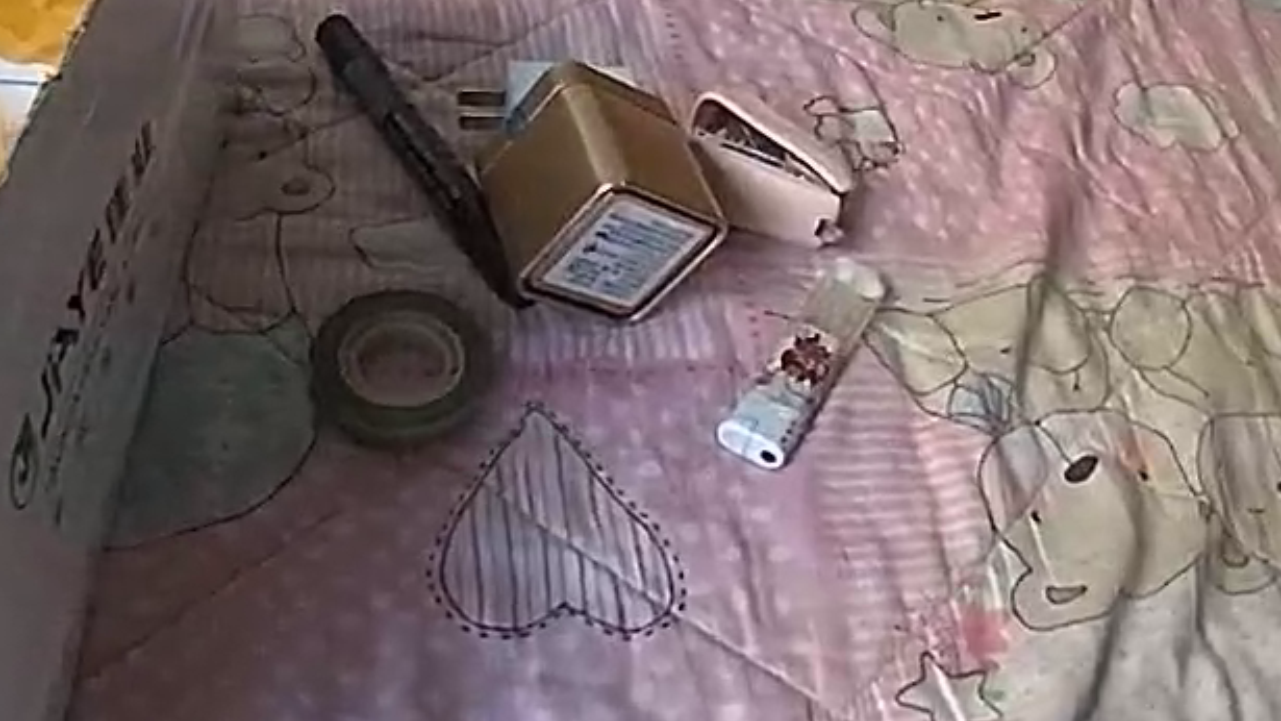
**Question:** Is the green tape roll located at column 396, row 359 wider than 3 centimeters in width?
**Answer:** yes

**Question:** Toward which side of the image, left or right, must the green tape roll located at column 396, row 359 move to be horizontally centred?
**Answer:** right

